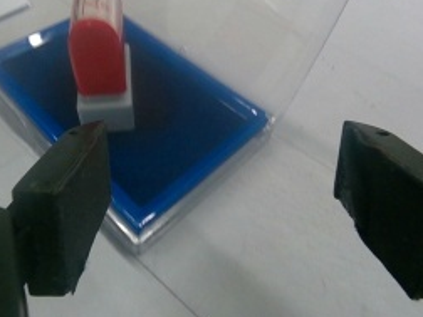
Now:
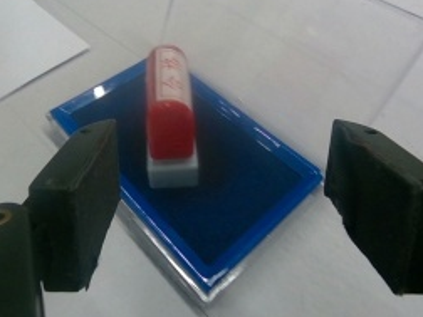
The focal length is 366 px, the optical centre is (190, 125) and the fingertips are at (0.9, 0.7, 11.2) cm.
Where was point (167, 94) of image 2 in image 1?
[90, 13]
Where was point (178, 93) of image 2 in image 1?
[104, 14]
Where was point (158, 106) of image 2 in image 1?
[79, 26]
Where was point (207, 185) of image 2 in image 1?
[144, 127]
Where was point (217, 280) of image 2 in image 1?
[150, 223]
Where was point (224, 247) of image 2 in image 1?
[159, 188]
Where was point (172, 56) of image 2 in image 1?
out of view
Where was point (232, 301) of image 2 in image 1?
[168, 246]
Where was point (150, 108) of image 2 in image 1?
[73, 33]
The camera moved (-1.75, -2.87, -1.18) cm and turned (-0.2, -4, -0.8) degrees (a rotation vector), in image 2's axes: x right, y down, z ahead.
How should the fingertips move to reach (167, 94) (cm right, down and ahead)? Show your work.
Same point in image 1: (90, 13)
Lens distortion: small
Corrected for the turn = (90, 13) rotated by (0.2, 4, 0.8) degrees = (118, 12)
Disparity in y = 12 − 94 = -82 px
Pixels from centre = 12 − 125 = -113 px
Depth = (focal length × move down − pixels from centre × move ahead) ÷ disparity = (366 × (-2.87) − (-113) × (-1.18)) ÷ (-82) = (-1050.42 − 133.34) ÷ (-82) = -1183.76 ÷ (-82) = 14.4 cm
Right of the camera = (x − centre x) × depth ÷ focal length = (167 − 190) × 14.4 ÷ 366 = -0.9 cm
Down from the camera = (y − centre y) × depth ÷ focal length = (94 − 125) × 14.4 ÷ 366 = -1.2 cm
From the fingertips = (right, down, depth) − fingertips = (-0.9, -1.2, 14.4) − (0.9, 0.7, 11.2) = (-1.8, -1.9, 3.2) cm
Would the fingertips close on that exact spot? no
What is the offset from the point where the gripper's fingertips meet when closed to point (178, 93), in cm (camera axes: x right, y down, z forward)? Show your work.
Same point in image 1: (104, 14)
Lens distortion: small
Corrected for the turn = (104, 14) rotated by (0.2, 4, 0.8) degrees = (132, 13)
Disparity in y = 13 − 93 = -80 px
Pixels from centre = 13 − 125 = -112 px
Depth = (focal length × move down − pixels from centre × move ahead) ÷ disparity = (366 × (-2.87) − (-112) × (-1.18)) ÷ (-80) = (-1050.42 − 132.16) ÷ (-80) = -1182.58 ÷ (-80) = 14.8 cm
Right of the camera = (x − centre x) × depth ÷ focal length = (178 − 190) × 14.8 ÷ 366 = -0.5 cm
Down from the camera = (y − centre y) × depth ÷ focal length = (93 − 125) × 14.8 ÷ 366 = -1.3 cm
From the fingertips = (right, down, depth) − fingertips = (-0.5, -1.3, 14.8) − (0.9, 0.7, 11.2) = (-1.4, -2.0, 3.6) cm
Would the fingertips close on that exact spot? no
